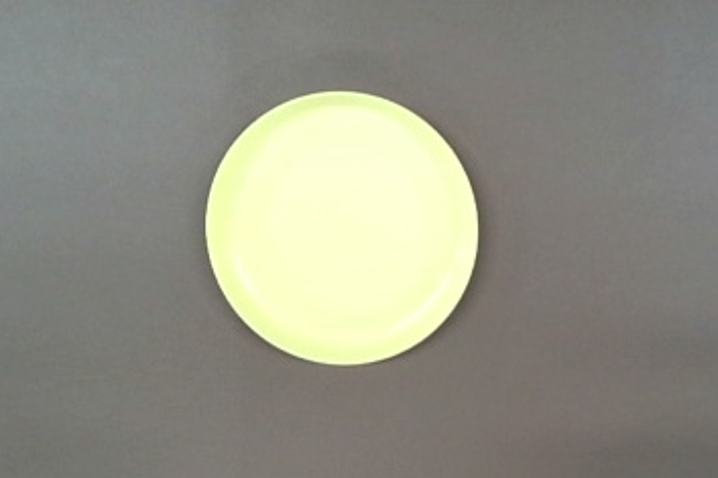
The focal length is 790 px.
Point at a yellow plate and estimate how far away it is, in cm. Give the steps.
Location: (342, 206)
Edge pixels: (341, 92), (341, 363)
Size in pixels = 363 - 92 = 271 px
Actual size ≈ 18.5 cm
Distance from the camera = focal length · actual size / size in pixels = 790 · 18.5 / 271 = 53.9 cm
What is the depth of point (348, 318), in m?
0.561
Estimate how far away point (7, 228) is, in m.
0.549
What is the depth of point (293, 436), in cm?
58.5
